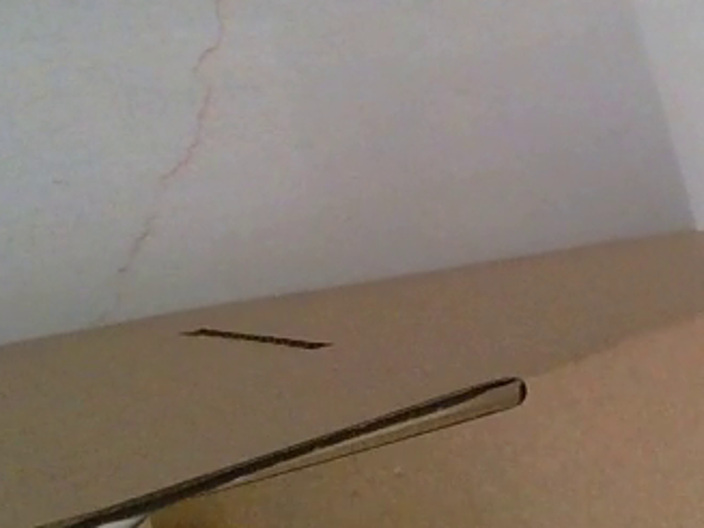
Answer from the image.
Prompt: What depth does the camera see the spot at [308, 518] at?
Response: 99 mm

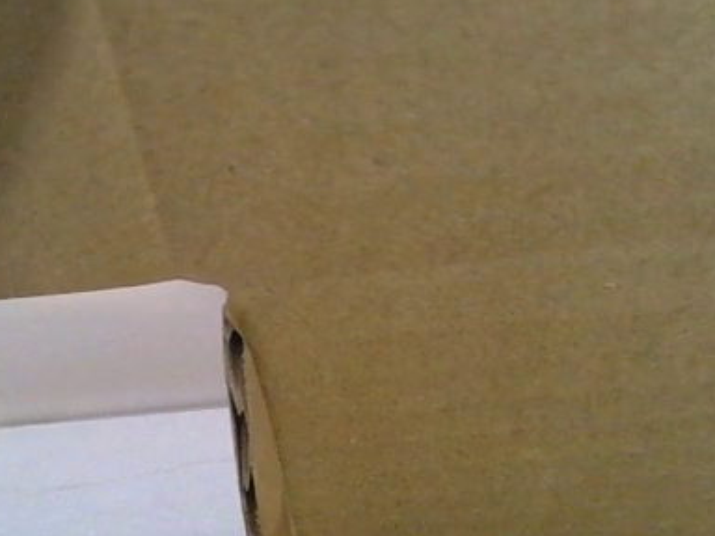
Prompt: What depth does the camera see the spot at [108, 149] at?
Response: 63 mm

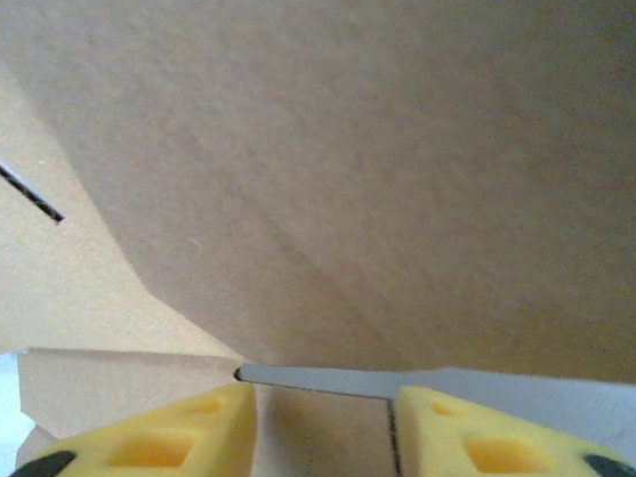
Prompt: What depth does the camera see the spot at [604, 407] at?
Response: 137 mm

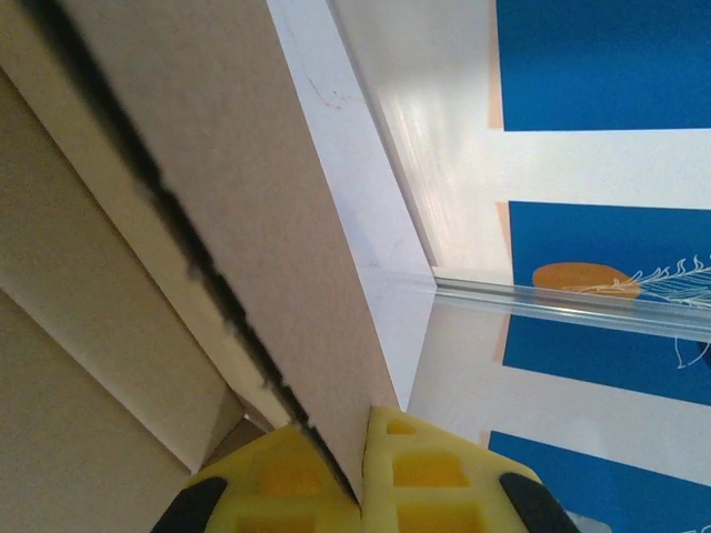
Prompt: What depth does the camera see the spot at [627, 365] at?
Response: 695 mm

